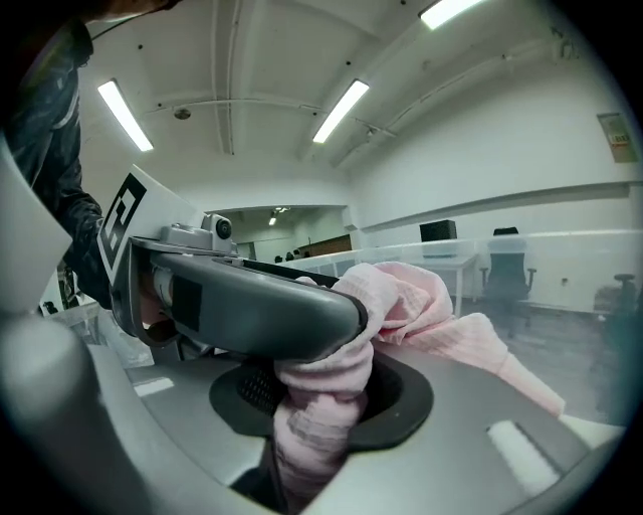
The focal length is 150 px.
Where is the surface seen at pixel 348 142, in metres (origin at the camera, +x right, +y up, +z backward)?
(0.568, 2.610, -2.817)

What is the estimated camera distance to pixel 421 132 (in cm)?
180.7

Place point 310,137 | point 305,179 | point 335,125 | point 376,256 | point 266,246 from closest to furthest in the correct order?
1. point 376,256
2. point 335,125
3. point 310,137
4. point 305,179
5. point 266,246

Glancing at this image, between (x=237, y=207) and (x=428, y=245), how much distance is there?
10.694ft

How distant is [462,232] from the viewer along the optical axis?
1793 mm

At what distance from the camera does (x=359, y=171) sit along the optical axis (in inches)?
131.53

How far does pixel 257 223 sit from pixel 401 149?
4.480 metres

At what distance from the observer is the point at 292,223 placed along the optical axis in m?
5.250

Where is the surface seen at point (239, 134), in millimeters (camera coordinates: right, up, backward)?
(-1453, 2240, -2024)

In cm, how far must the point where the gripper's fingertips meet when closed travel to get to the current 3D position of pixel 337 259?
18.1

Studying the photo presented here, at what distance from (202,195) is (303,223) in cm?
342.7

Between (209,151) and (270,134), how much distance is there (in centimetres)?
133.9

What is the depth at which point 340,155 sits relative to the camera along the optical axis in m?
3.229

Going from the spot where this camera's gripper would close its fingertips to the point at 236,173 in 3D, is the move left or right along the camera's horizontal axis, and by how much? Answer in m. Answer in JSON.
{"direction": "left", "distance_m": 1.734}

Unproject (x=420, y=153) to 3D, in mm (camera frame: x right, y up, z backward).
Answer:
(1644, 1809, -1970)

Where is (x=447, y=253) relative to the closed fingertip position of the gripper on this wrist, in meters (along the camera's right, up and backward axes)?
(0.153, 0.062, -0.042)

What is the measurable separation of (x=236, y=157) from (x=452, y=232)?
13.263ft

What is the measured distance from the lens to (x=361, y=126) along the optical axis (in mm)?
2292

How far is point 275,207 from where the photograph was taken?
3086mm

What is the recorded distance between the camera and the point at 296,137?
2.573 meters

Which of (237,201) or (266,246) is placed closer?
(237,201)

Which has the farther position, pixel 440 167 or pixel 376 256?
pixel 440 167

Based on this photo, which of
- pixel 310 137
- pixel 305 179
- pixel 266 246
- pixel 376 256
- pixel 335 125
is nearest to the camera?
pixel 376 256

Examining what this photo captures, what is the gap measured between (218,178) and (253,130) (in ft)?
3.774

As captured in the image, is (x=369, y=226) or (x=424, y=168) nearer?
(x=424, y=168)

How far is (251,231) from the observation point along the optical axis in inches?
185.70
